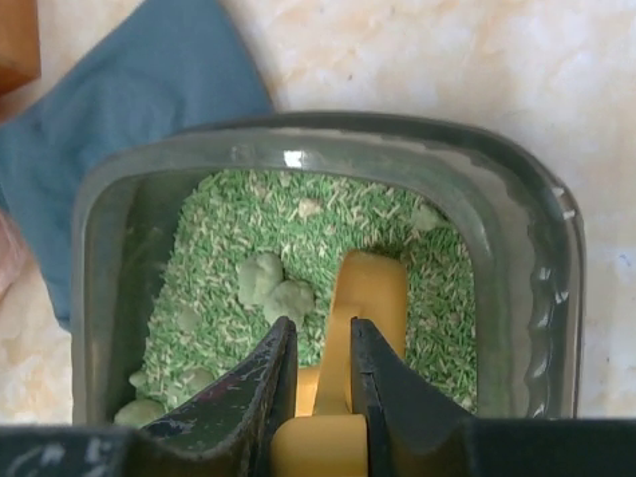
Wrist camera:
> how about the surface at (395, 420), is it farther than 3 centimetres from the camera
yes
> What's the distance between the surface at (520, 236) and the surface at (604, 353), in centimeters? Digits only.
10.8
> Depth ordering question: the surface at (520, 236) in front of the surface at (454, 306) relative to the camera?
yes
